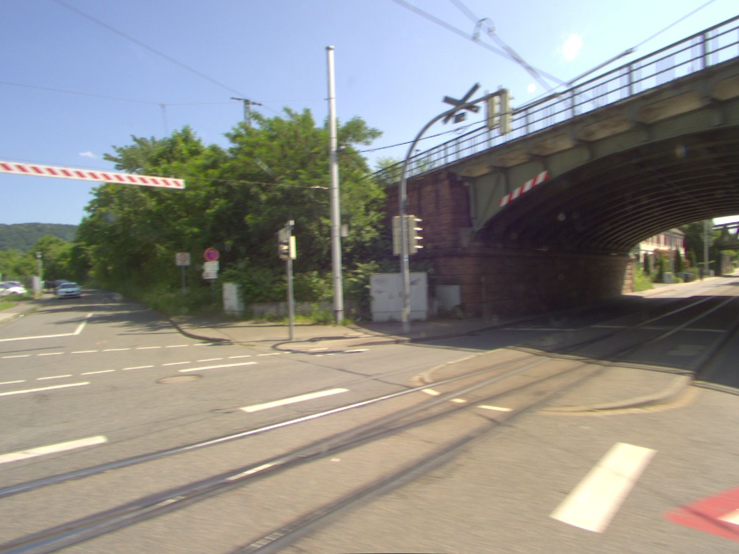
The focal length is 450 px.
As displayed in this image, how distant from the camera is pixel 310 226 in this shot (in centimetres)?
1920

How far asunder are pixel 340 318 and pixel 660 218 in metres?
22.6

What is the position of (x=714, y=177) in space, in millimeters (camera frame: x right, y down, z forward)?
(13340, -3725, 16961)

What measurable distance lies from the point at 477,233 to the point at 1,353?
15174 mm

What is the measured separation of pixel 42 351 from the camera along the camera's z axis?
11.9 meters

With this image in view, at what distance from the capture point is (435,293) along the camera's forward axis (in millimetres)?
19032

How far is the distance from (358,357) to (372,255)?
9985 mm

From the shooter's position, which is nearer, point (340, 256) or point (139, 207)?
point (340, 256)

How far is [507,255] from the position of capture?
19.4m

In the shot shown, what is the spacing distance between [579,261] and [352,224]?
49.4 ft

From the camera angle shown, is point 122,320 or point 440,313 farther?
point 122,320

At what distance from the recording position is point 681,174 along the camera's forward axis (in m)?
16.6

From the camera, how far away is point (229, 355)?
11.0m

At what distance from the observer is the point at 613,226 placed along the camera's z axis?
25344mm

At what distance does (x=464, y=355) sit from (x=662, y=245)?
217ft

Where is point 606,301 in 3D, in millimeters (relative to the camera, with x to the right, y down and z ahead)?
(14173, 1381, 26353)

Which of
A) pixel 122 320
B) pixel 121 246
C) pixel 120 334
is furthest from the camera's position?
pixel 121 246

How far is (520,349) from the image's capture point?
914cm

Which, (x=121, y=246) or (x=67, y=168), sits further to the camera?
(x=121, y=246)

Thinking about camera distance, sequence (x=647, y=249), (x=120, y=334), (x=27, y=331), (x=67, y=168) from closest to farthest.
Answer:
(x=67, y=168) < (x=120, y=334) < (x=27, y=331) < (x=647, y=249)

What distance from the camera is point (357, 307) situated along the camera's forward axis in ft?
57.1

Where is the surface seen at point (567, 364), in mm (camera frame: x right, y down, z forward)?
(3345, 1421, 7447)

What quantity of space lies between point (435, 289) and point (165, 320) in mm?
11214
